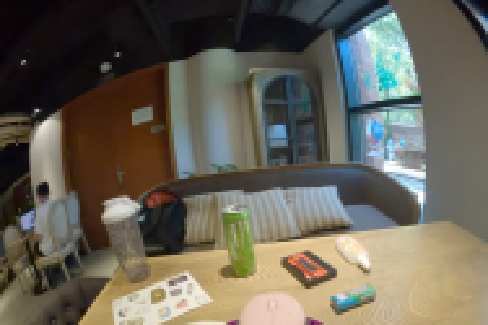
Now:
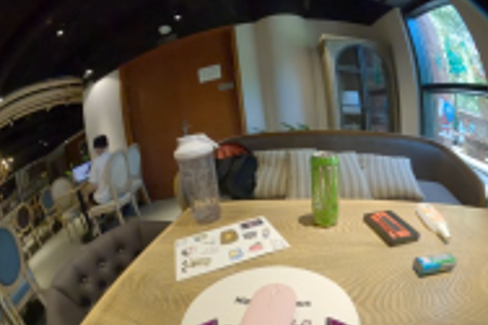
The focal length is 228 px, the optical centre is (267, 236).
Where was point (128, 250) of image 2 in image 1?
[74, 308]
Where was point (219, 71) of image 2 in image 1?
[151, 112]
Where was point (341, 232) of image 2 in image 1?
[259, 280]
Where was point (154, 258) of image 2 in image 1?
[96, 320]
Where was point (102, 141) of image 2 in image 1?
[44, 188]
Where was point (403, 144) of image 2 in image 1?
[329, 172]
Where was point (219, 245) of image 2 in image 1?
[149, 304]
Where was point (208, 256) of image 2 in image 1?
[141, 315]
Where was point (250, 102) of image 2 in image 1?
[180, 144]
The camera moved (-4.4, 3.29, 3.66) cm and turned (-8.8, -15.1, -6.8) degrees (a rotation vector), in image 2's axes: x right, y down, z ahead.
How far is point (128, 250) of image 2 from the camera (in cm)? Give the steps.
Match in image 1: (74, 308)
Lens distortion: too large to triangulate
Depth by eye ≈ 70.5 cm
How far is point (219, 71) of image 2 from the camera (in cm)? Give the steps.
Match in image 1: (151, 112)
Lens distortion: too large to triangulate
Depth by eye ≈ 234.5 cm
